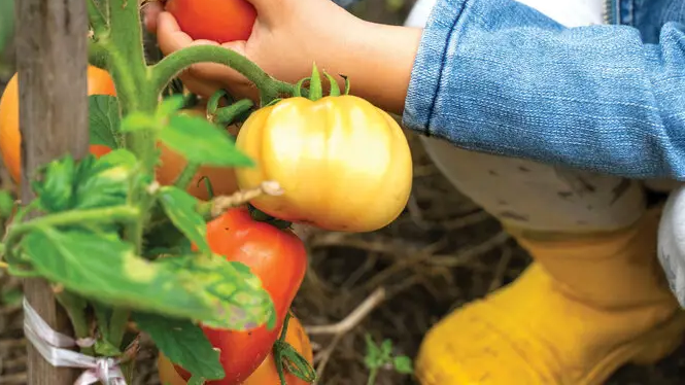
| object width the yellow tomato at [329, 163] | 7.4 centimetres. |
| object length the serrated leaf at [149, 279] | 9.2 centimetres. |
| the yellow tomato at [329, 163] observed depth | 58.0 centimetres. |
